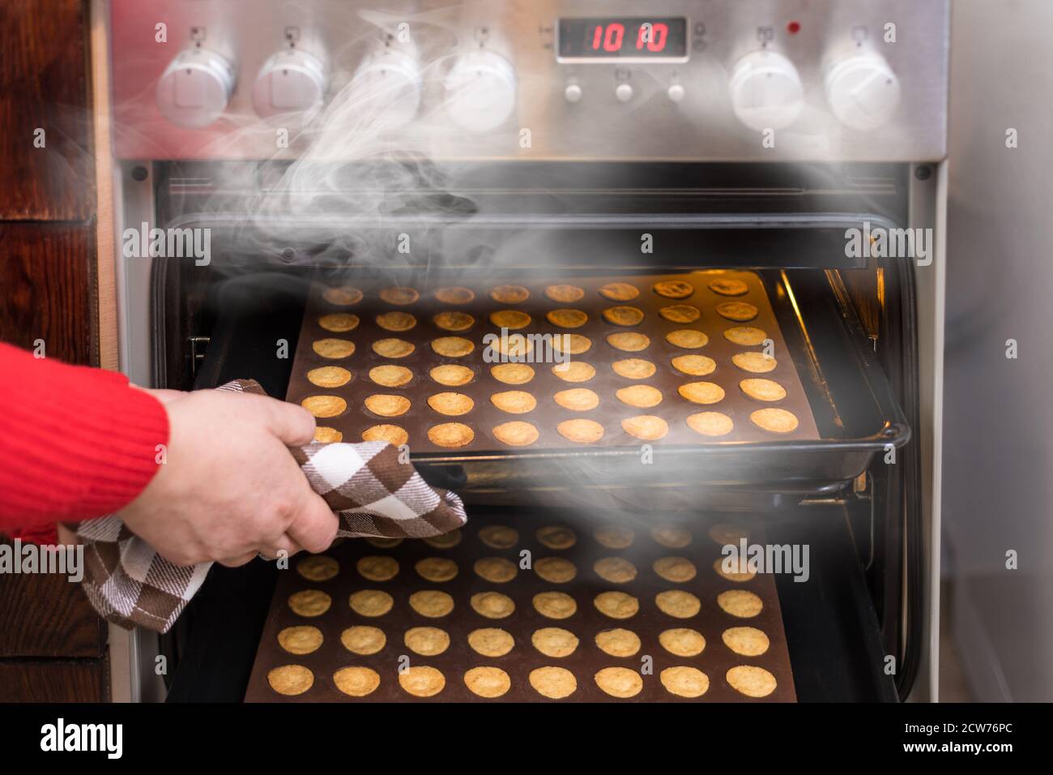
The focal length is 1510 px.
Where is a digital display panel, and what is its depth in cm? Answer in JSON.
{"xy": [624, 38], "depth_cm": 99.1}
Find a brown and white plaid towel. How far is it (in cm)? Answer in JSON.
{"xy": [330, 474], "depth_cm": 97.2}
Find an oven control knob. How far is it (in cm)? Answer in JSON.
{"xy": [765, 91], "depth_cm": 97.6}
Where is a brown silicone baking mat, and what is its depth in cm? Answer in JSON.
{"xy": [527, 620], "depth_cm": 114.5}
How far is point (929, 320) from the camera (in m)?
1.06
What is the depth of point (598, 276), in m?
1.25
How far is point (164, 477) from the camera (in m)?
0.91
